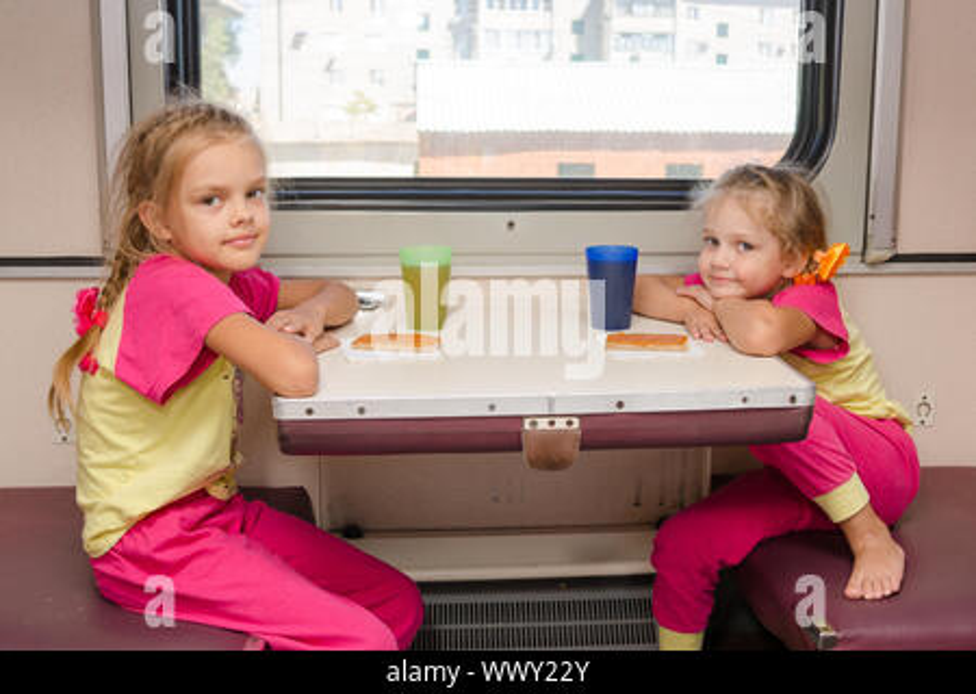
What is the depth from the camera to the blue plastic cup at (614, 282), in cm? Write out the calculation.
Opposite edges: (611, 245), (611, 331)
True size across the line of sight ≈ 14.7 cm
Size in pixels = 331 − 245 = 86 px
Focal length ≈ 960 px
Depth = focal length × true size ÷ size in pixels = 960 × 14.7 ÷ 86 = 164.1 cm
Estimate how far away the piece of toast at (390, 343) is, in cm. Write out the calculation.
Opposite edges: (352, 342), (439, 342)
True size across the line of sight ≈ 13.4 cm
Size in pixels = 439 − 352 = 87 px
Depth = focal length × true size ÷ size in pixels = 960 × 13.4 ÷ 87 = 147.9 cm
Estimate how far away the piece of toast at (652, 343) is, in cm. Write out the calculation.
Opposite edges: (605, 340), (688, 343)
True size across the line of sight ≈ 12.8 cm
Size in pixels = √((688 − 605)² + (343 − 340)²) = 83 px
Depth = focal length × true size ÷ size in pixels = 960 × 12.8 ÷ 83 = 148.0 cm
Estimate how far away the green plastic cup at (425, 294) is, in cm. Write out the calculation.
Opposite edges: (425, 245), (425, 332)
True size across the line of sight ≈ 14.3 cm
Size in pixels = 332 − 245 = 87 px
Depth = focal length × true size ÷ size in pixels = 960 × 14.3 ÷ 87 = 157.8 cm
